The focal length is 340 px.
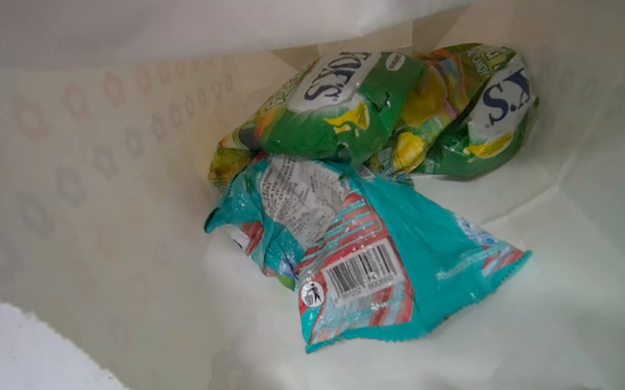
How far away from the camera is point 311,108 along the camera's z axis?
0.182 meters

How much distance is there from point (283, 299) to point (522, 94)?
174 mm

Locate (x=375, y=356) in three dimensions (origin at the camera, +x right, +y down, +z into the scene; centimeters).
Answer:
(2.9, 7.1, 15.9)

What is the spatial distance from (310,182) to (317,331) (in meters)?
0.069

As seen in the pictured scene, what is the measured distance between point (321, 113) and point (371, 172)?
0.038 meters

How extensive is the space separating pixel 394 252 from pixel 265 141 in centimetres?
8.6

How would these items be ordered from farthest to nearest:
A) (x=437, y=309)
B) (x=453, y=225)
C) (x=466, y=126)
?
1. (x=466, y=126)
2. (x=453, y=225)
3. (x=437, y=309)

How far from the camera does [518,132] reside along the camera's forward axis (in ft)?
0.726

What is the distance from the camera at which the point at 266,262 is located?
0.186 m

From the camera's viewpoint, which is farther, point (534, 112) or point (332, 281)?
point (534, 112)

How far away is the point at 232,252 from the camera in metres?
0.207

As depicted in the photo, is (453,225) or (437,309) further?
(453,225)

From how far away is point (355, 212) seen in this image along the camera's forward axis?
16.7 cm

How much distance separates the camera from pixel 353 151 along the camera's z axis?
174 mm

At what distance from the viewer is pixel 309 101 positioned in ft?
0.612

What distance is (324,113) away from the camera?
0.178 m

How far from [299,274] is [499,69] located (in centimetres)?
16.1

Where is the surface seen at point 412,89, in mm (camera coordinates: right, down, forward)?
(53, -53, 200)

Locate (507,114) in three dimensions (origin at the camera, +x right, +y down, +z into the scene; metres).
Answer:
(0.109, -0.041, 0.214)

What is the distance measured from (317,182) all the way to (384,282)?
0.185 ft

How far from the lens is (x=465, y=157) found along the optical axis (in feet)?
0.717

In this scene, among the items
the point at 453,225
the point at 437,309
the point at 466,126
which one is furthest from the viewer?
the point at 466,126

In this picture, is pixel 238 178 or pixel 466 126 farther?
pixel 466 126
